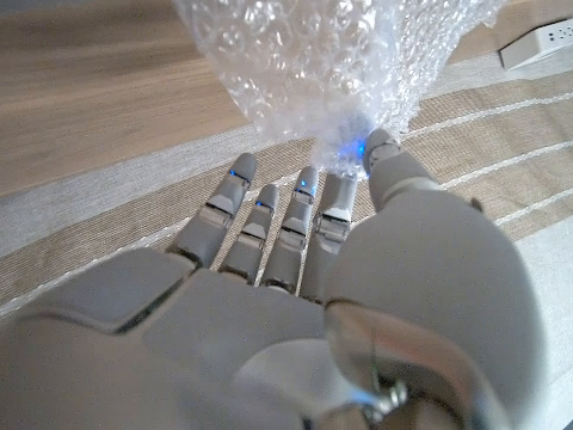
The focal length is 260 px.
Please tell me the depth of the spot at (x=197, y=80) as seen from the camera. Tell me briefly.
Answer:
In this image, the depth of the spot at (x=197, y=80) is roughly 25.0 cm.
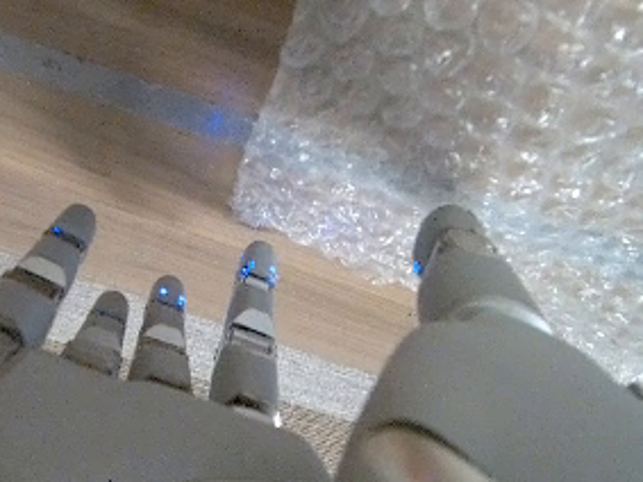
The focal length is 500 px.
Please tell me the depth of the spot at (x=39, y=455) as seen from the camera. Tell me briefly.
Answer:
In this image, the depth of the spot at (x=39, y=455) is roughly 5.4 cm.
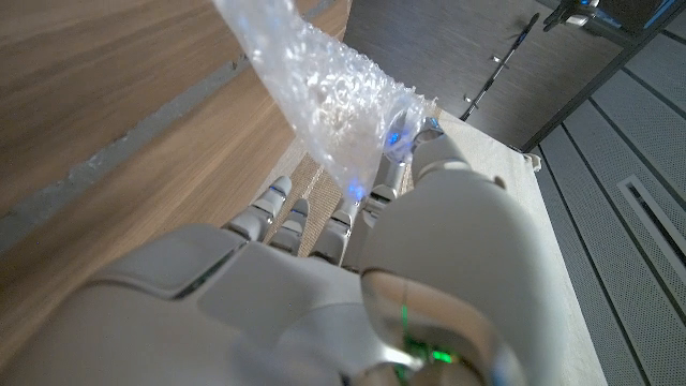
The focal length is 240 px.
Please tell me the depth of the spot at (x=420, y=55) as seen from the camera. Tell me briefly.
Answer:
In this image, the depth of the spot at (x=420, y=55) is roughly 176.7 cm.
